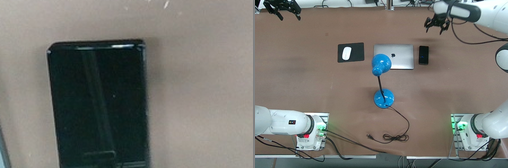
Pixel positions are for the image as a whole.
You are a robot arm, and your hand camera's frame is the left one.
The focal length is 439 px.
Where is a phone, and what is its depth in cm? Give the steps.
Position in the image: (101, 130)
Endpoints: (57, 136), (148, 132)
Span in pixels = √((148 - 57)² + (136 - 132)²) = 91 px
Actual span ≈ 7.1 cm
Distance = focal length × actual span / span in pixels = 439 × 7.1 / 91 = 34.3 cm
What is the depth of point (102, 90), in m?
0.324
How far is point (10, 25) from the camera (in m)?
0.320
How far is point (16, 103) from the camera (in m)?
0.340
